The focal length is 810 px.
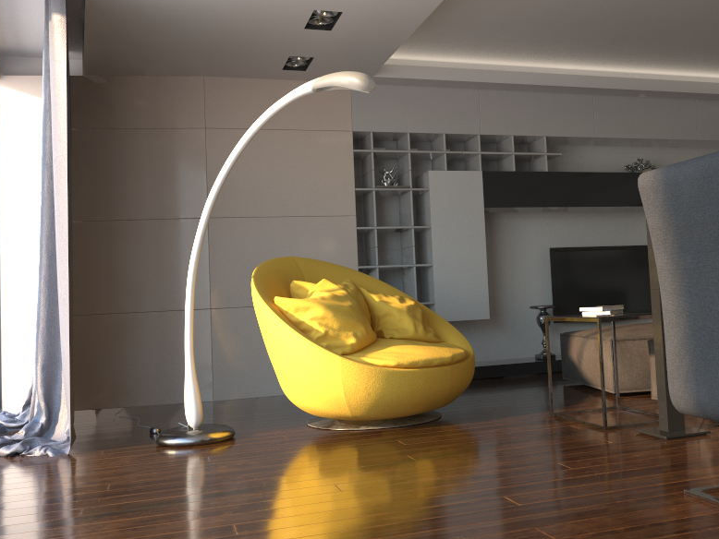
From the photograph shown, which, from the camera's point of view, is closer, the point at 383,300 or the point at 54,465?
the point at 54,465

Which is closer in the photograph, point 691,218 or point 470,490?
point 691,218

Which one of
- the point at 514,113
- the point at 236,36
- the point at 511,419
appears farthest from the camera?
the point at 514,113

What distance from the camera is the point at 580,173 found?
23.5ft

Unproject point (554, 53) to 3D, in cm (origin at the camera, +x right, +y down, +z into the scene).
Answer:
(162, -180, 658)

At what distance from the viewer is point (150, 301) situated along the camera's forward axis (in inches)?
249

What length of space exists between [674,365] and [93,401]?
525cm

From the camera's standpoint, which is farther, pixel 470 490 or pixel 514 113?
pixel 514 113

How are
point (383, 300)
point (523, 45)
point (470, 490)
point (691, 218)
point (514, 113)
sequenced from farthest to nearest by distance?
point (514, 113), point (523, 45), point (383, 300), point (470, 490), point (691, 218)

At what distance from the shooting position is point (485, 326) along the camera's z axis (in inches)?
287

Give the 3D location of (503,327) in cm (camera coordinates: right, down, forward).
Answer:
(131, 53, 733)

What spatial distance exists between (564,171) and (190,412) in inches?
178

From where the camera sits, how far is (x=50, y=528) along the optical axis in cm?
284

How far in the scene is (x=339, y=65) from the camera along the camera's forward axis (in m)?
6.19

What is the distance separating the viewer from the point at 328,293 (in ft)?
15.3

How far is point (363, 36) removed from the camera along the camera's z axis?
5.53 metres

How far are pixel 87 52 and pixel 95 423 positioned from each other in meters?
2.51

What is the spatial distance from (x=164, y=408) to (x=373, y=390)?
2.41 meters

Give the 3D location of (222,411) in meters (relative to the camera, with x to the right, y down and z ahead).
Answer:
(-0.92, 0.96, 5.70)

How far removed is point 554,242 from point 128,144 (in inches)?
149

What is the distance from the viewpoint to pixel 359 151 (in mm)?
6703

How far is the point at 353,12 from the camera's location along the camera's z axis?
5.06m

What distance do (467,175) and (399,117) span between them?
2.49 feet
